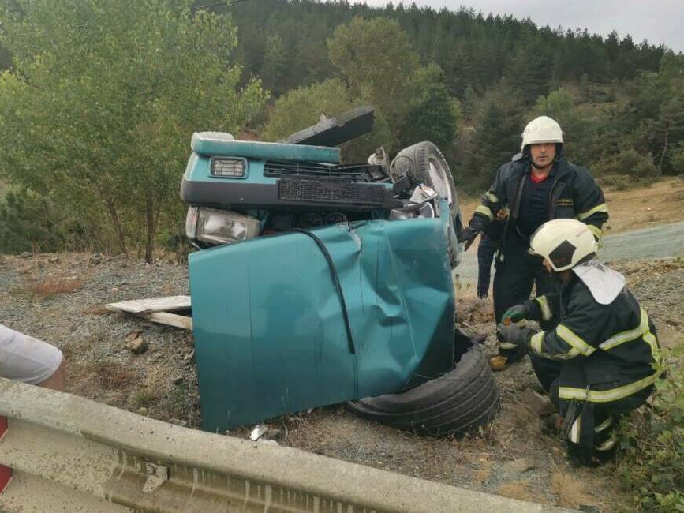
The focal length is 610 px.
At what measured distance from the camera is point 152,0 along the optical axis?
11913 mm

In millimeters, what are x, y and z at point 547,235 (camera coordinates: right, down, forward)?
(1053, -107, 3104)

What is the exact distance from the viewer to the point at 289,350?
2.98 metres

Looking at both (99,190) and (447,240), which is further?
(99,190)

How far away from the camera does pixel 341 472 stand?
61.6 inches

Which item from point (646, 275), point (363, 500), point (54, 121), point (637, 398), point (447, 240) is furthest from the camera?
point (54, 121)

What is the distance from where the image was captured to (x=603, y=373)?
2.98 metres

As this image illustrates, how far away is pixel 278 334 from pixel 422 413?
83cm

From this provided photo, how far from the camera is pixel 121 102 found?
10.5 meters

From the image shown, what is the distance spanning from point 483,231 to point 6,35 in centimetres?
1195

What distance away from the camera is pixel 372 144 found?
4344 cm

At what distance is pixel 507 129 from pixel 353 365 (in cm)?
4378

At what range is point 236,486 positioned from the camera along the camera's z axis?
5.47ft

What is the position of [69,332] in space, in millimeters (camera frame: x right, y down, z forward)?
(-1938, 542, 4364)

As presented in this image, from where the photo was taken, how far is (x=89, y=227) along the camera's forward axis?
12901 millimetres

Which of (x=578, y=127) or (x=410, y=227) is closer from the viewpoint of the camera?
(x=410, y=227)

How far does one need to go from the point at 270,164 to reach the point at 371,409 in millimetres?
1449

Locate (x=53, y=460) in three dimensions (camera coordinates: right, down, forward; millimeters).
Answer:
(-879, 621, 1867)

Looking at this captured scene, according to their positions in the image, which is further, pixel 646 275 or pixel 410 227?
pixel 646 275

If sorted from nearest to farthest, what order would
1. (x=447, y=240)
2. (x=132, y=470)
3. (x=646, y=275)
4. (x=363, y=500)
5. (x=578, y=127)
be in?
(x=363, y=500), (x=132, y=470), (x=447, y=240), (x=646, y=275), (x=578, y=127)

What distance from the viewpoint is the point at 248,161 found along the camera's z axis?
11.0ft

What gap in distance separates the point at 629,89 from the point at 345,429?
63.6 m

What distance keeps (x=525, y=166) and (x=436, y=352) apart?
1.71 meters
